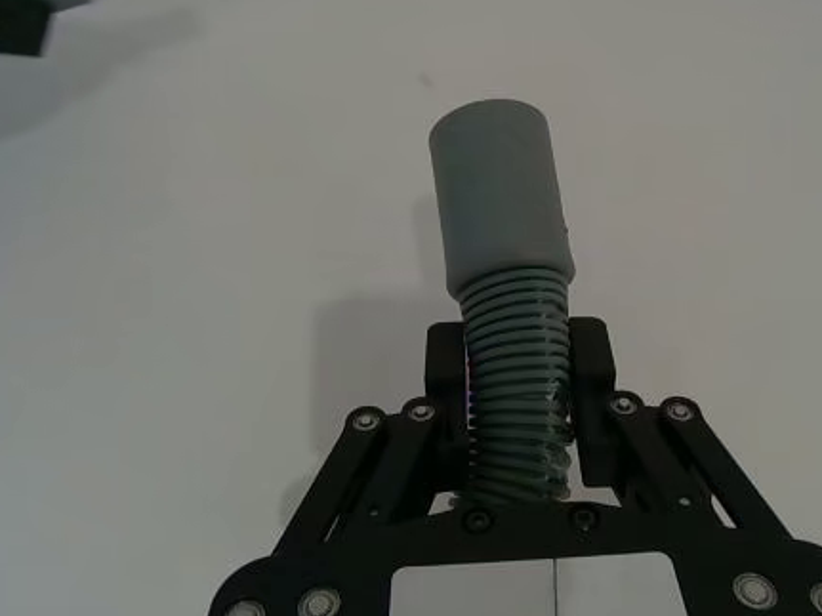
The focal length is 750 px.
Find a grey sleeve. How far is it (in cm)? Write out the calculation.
Pixel: (498, 184)
Edge pixels: (437, 205), (558, 186)
Apparent size = sqrt((558 - 437)^2 + (205 - 186)^2) = 122 px
Actual size: about 2.9 cm
Depth = focal length * actual size / apparent size = 750 * 2.9 / 122 = 17.8 cm
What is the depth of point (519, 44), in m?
0.271
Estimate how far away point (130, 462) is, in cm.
19.0
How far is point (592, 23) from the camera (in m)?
0.278
